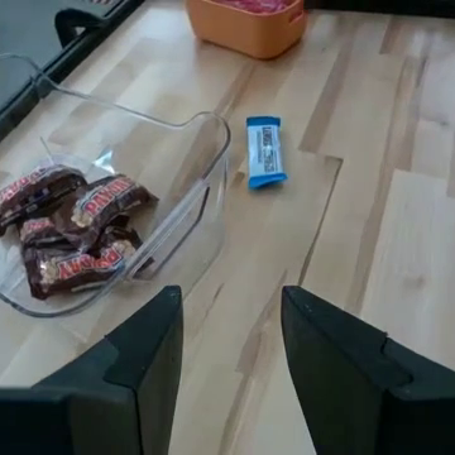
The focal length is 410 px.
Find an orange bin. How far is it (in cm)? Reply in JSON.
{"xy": [260, 36], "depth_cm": 46.4}
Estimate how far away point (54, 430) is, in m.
0.036
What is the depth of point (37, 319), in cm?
31.6
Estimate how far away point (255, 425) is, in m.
0.250
